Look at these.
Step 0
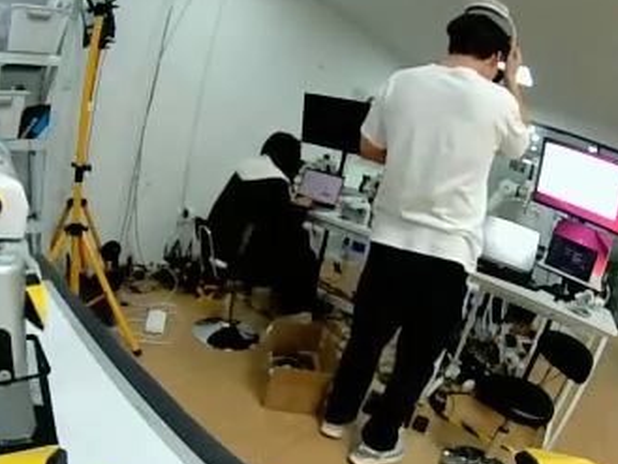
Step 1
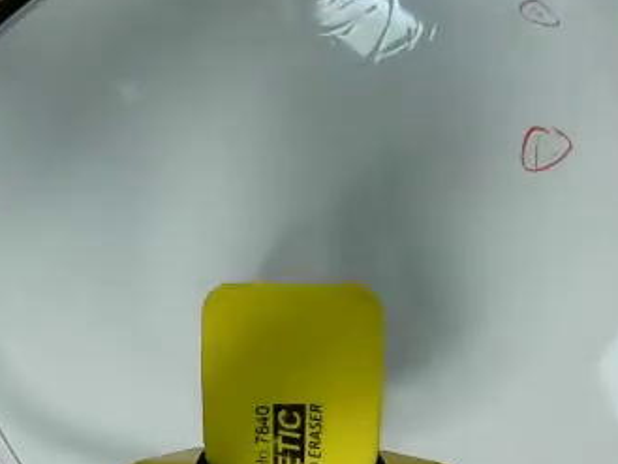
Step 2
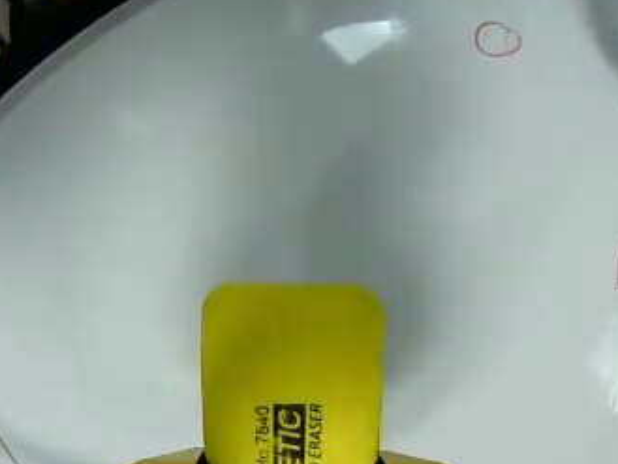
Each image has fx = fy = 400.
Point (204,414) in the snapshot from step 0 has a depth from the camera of 1.5 meters.
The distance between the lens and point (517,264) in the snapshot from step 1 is 0.2 meters.
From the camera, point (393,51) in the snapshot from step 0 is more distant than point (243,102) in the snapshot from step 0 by 1.5 meters.
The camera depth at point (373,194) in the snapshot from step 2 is 0.2 meters.
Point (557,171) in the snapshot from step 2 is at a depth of 0.2 meters.
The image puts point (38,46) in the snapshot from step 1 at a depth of 0.2 meters.
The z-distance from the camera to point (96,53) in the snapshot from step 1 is 0.2 meters.
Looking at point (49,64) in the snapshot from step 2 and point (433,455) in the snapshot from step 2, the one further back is point (49,64) in the snapshot from step 2.
